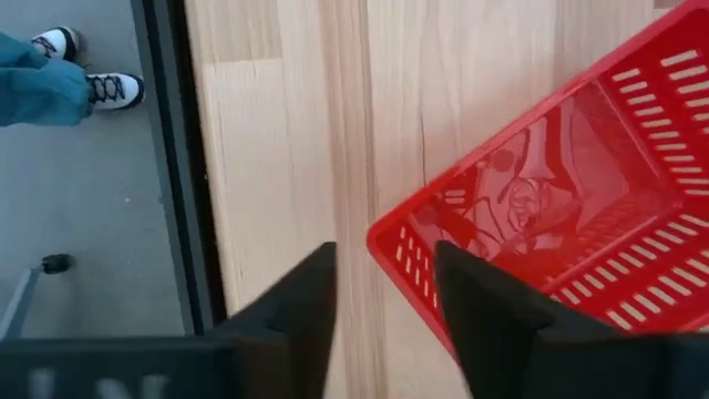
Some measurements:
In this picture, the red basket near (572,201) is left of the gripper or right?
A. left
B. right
B
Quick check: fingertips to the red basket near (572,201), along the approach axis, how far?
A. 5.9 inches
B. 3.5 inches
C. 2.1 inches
B
